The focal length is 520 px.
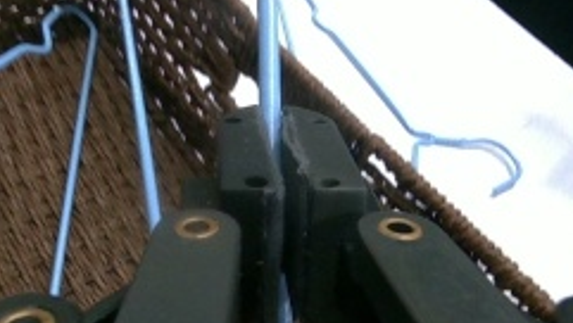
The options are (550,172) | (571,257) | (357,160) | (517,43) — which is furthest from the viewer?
(517,43)

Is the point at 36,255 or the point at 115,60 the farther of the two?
the point at 115,60

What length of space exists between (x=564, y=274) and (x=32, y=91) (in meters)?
0.41

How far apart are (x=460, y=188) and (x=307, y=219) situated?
14.69 inches

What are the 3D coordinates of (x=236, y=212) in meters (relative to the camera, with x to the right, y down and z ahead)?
(-0.009, 0.009, 0.089)

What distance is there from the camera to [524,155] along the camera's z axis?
50.6cm

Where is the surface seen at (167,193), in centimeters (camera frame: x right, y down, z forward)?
(-7.3, 2.0, 30.8)

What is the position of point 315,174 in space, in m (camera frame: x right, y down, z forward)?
(0.005, 0.002, 0.091)

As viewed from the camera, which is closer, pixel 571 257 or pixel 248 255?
pixel 248 255

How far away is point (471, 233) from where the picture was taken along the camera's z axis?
22.4 centimetres

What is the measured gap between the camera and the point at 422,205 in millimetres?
235

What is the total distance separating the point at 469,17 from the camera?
0.66 m

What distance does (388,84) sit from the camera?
492mm

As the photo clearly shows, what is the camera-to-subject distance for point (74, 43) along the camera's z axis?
356 millimetres

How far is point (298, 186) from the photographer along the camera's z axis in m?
0.09

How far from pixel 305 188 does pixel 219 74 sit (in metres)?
0.21

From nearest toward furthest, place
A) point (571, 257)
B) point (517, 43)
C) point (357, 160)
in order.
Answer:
point (357, 160) < point (571, 257) < point (517, 43)

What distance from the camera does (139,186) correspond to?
304mm

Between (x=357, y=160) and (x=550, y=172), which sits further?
(x=550, y=172)

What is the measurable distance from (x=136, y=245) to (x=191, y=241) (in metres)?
0.22

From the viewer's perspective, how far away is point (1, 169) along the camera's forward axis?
27.3 centimetres

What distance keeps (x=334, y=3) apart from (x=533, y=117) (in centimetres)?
23.5
